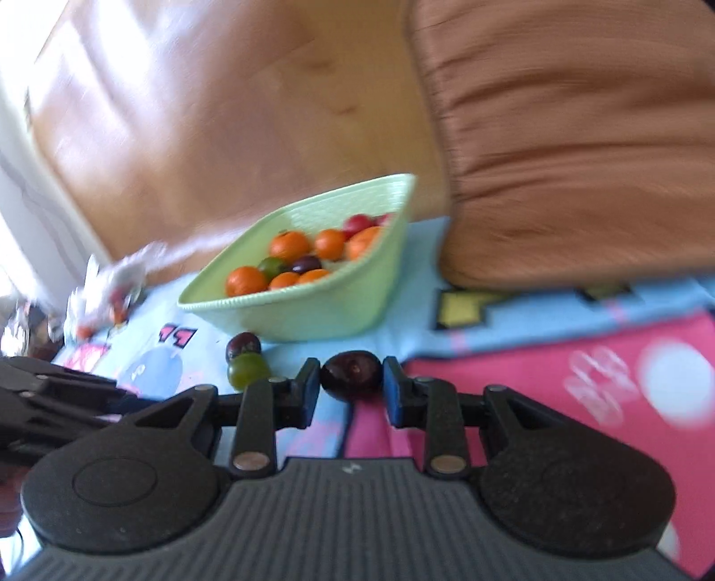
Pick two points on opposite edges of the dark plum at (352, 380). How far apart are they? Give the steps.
True span ≈ 2.1 cm
Opposite edges: (346, 351), (356, 400)
Span in pixels = √((356 - 346)² + (400 - 351)²) = 50 px
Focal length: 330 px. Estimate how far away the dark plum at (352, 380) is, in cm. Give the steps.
Depth = focal length × true span / span in pixels = 330 × 2.1 / 50 = 13.9 cm
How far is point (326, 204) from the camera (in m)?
0.322
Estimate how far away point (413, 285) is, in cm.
22.1
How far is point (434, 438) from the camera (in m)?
0.066
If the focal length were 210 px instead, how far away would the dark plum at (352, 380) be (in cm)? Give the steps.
Depth = focal length × true span / span in pixels = 210 × 2.1 / 50 = 8.8 cm
